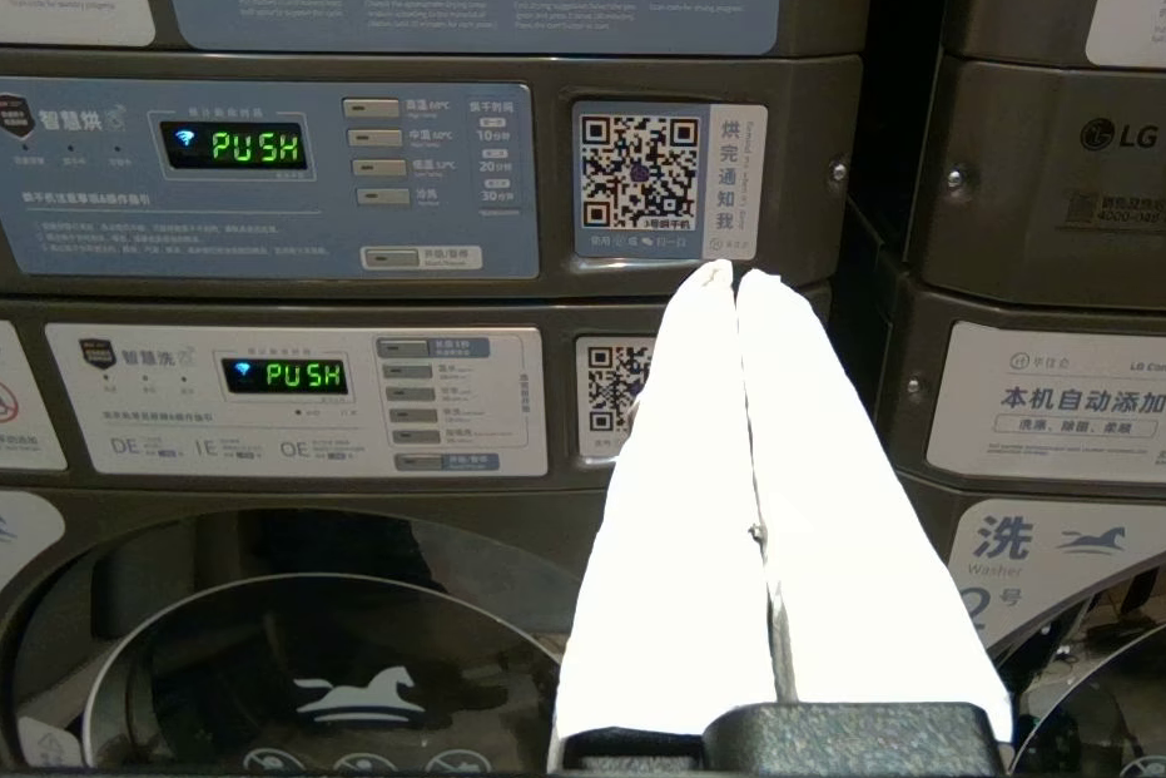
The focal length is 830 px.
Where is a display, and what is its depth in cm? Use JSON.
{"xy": [204, 145], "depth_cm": 41.3}
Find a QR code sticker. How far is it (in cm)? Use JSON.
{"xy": [639, 149], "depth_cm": 42.9}
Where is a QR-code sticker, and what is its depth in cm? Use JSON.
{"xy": [611, 358], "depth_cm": 48.8}
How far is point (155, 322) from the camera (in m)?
0.464
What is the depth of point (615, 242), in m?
0.453
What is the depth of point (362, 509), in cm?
52.8
